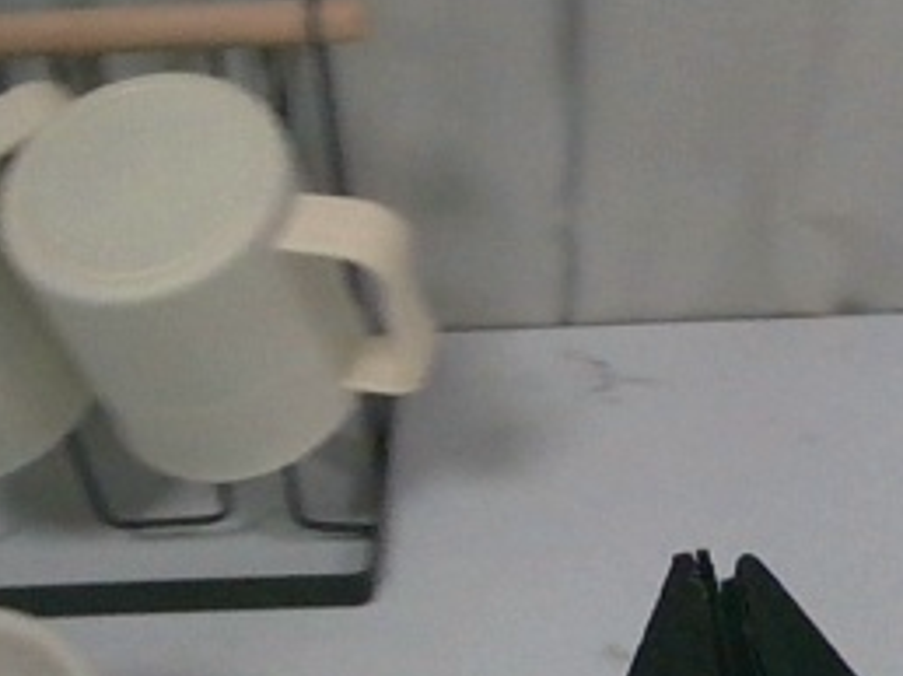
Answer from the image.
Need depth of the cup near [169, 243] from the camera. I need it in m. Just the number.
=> 0.332
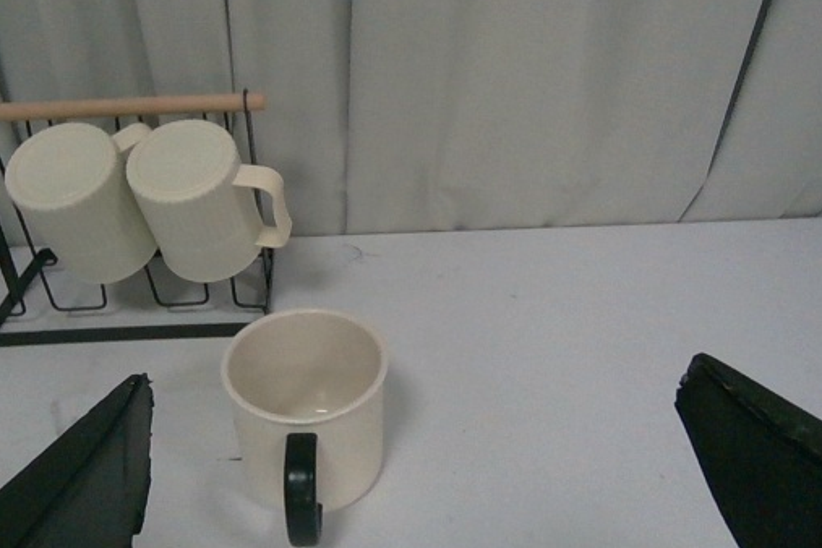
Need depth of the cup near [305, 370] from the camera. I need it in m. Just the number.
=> 0.420
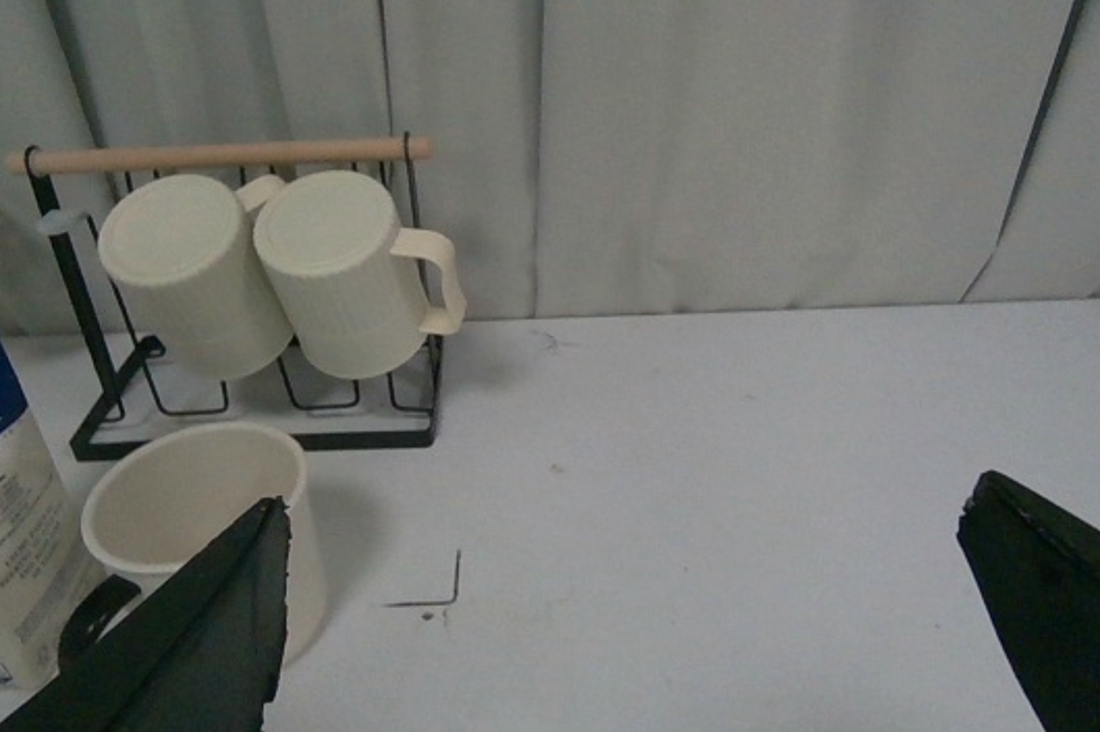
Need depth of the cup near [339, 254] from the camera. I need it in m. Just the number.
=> 0.403
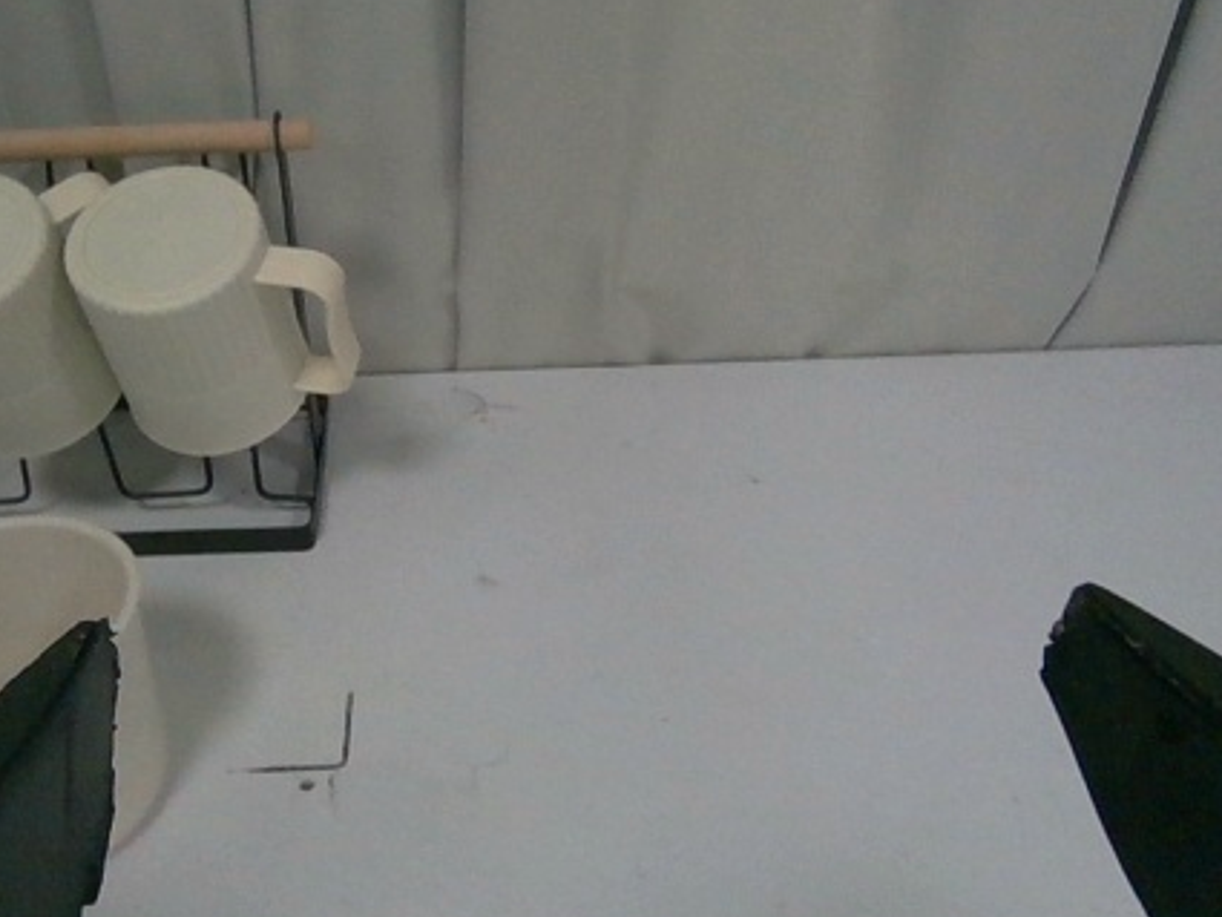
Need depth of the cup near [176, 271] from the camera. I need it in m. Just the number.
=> 0.403
